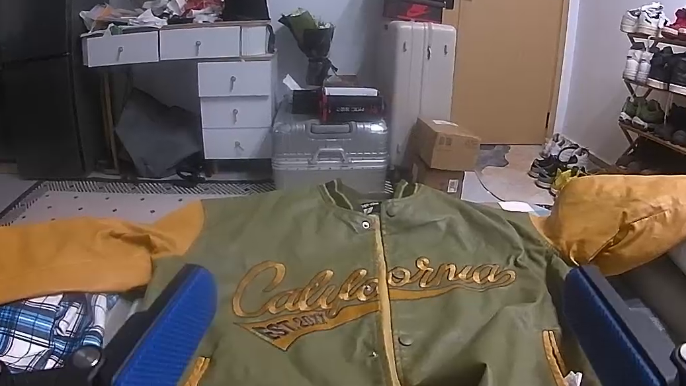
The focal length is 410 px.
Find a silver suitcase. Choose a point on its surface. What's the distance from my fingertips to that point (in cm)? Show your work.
Where the fingertips would meet: pixel (389, 259), depth ≈ 13.1 cm
Silver suitcase: pixel (313, 151), depth ≈ 154.0 cm
Ahead = object depth - fingertip depth = 154.0 - 13.1 = 140.9 cm
Right of the fingertips ≈ -29.2 cm
Down from the fingertips ≈ -3.7 cm
Straight-line distance = √(ahead² + right² + down²) = √(140.9² + (-29.2)² + (-3.7)²) = 143.9 cm
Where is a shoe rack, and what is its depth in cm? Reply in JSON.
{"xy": [654, 44], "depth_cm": 133.5}
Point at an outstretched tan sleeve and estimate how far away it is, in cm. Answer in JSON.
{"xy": [125, 247], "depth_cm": 37.9}
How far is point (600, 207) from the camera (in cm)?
52.9
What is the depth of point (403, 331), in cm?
39.5
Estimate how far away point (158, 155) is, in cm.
172.4
